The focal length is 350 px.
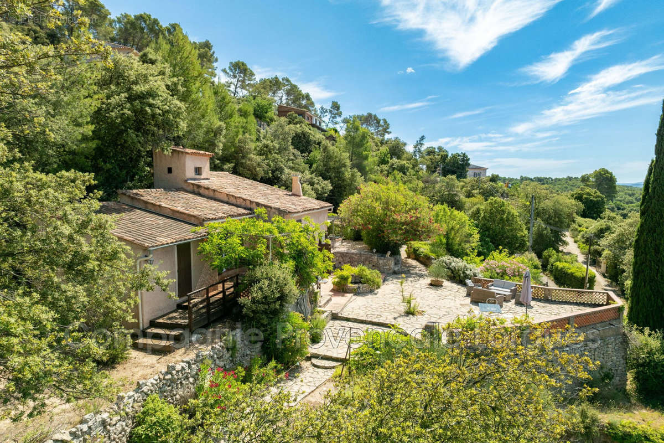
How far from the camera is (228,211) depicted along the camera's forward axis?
14.9 m

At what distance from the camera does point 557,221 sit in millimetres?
45656

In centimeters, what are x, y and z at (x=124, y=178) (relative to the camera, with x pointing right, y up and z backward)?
(-1083, 224, -1831)

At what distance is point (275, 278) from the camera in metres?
11.6

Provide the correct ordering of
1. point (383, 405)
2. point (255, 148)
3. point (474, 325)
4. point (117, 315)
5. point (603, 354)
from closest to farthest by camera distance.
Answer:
point (383, 405)
point (117, 315)
point (474, 325)
point (603, 354)
point (255, 148)

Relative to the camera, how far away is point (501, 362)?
7.28 metres

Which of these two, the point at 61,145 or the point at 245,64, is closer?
the point at 61,145

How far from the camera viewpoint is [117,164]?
18000mm

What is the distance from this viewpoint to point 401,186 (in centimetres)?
2597

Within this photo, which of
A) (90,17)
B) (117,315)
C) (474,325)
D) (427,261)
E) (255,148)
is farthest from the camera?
(90,17)

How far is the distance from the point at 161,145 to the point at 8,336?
13.5 metres

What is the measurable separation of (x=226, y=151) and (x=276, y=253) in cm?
1676

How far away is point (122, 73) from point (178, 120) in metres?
3.13

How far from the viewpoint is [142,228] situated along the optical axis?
11531mm

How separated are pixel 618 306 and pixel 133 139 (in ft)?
74.8

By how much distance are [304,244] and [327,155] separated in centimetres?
2775

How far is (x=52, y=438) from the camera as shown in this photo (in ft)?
20.9

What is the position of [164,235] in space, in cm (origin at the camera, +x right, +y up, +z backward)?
(-540, -45, -1133)

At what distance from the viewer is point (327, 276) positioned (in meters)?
14.4

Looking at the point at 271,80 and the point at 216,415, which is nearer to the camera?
the point at 216,415

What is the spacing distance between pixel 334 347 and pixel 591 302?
43.0ft

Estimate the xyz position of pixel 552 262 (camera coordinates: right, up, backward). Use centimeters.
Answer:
(2418, -452, -3853)

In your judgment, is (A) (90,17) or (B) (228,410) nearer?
(B) (228,410)
